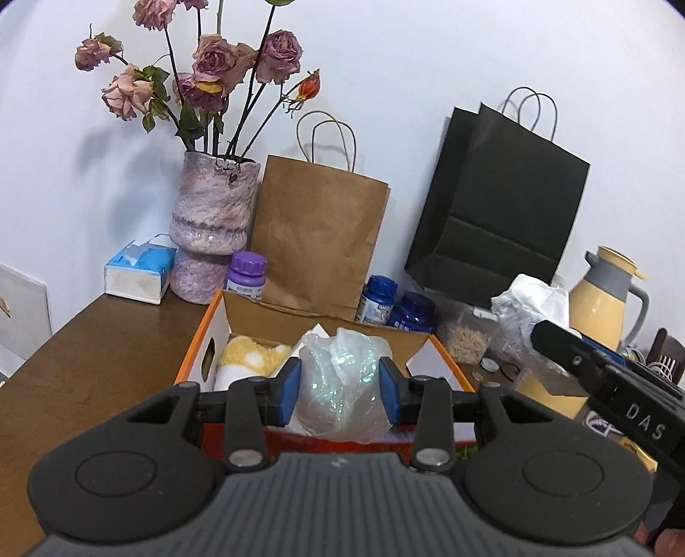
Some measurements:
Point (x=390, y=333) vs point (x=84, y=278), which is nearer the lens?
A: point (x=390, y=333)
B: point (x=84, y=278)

A

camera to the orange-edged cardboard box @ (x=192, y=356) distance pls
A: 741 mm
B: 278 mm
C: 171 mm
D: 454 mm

B

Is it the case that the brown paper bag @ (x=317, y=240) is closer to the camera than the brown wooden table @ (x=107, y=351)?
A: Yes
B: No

B

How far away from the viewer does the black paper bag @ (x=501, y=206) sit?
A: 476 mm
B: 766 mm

A

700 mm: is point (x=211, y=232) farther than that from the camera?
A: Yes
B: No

B

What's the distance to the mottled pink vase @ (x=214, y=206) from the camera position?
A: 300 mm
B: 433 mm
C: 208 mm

B

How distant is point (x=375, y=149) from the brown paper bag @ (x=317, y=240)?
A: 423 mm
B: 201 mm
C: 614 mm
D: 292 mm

B

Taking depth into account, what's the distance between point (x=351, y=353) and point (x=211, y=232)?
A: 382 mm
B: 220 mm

A

